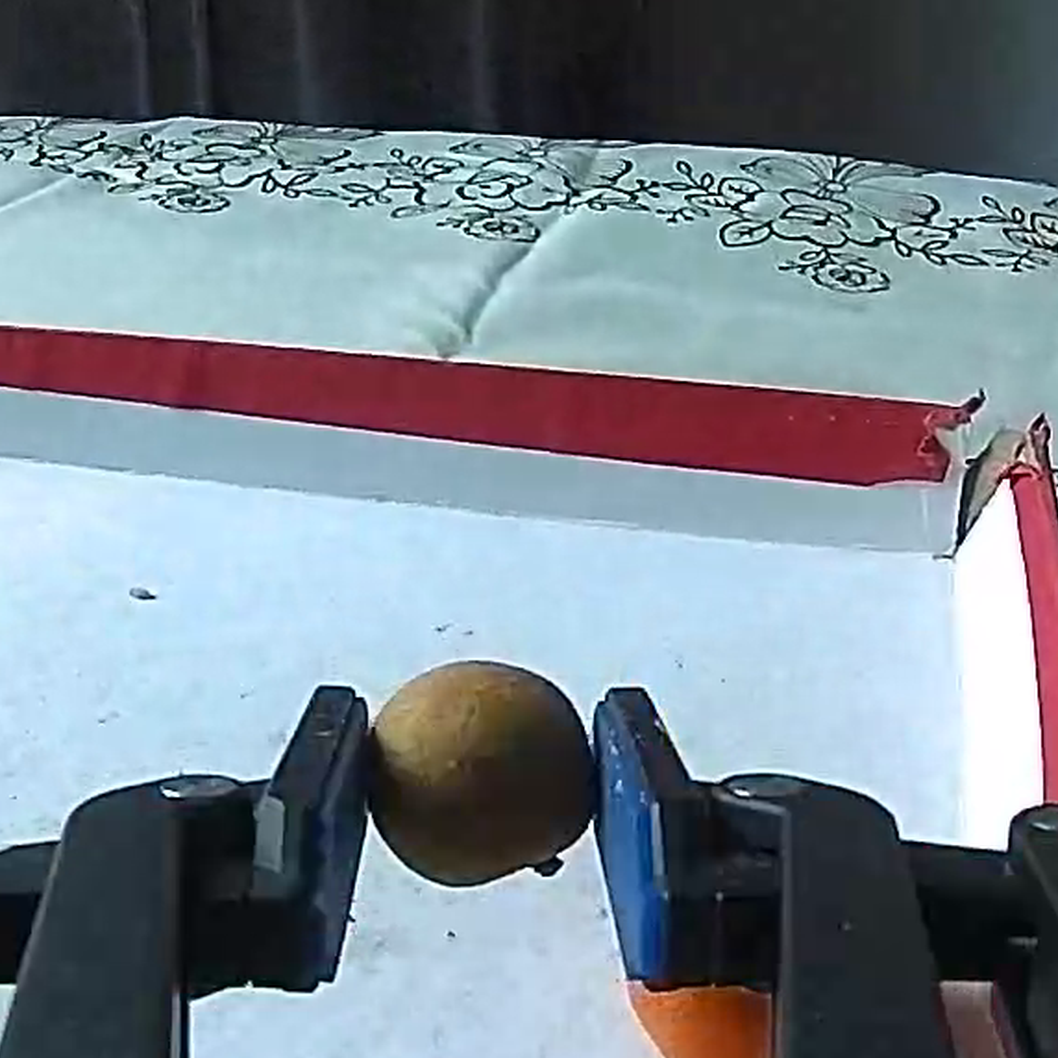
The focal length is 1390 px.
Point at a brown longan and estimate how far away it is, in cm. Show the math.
Location: (479, 768)
Edges: (481, 661), (481, 885)
Apparent size = 885 - 661 = 224 px
Real size: about 2.1 cm
Distance = focal length * real size / apparent size = 1390 * 2.1 / 224 = 13.0 cm
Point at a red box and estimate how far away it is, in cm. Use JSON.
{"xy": [306, 374], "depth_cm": 31.6}
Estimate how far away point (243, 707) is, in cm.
25.6
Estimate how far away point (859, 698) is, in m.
0.25
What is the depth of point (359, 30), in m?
1.06
